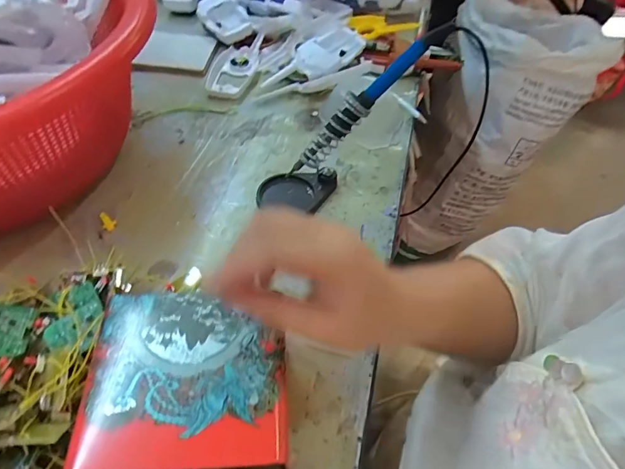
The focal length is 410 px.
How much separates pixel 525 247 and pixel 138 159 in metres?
0.433

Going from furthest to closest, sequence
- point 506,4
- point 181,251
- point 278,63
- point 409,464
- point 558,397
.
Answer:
point 506,4 > point 278,63 > point 181,251 > point 409,464 > point 558,397

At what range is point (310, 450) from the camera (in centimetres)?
31.0

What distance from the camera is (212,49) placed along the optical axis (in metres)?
0.665

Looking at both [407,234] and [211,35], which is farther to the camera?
[407,234]

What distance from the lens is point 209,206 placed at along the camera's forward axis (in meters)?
0.450

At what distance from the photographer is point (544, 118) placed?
873 millimetres

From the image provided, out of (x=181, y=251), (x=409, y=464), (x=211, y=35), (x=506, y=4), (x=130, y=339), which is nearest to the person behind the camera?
(x=130, y=339)

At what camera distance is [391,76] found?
37.9 centimetres

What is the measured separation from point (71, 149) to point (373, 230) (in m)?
0.299

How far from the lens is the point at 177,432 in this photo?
0.229 meters

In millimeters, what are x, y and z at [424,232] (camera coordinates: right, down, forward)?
(307, -6, 1125)

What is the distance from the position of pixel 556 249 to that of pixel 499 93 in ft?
2.095

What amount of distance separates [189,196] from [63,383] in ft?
0.766

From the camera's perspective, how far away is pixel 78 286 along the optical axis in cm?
33.8

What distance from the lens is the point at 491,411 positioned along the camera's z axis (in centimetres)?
26.1

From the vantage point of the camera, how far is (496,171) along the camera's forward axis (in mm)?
950

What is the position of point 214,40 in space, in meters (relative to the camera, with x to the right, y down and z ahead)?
(-0.154, -0.305, 0.651)

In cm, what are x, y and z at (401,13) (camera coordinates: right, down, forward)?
(16.0, -39.7, 74.0)

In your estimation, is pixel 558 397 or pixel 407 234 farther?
pixel 407 234

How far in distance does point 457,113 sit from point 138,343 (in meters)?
0.952

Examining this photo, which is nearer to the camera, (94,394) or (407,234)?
(94,394)
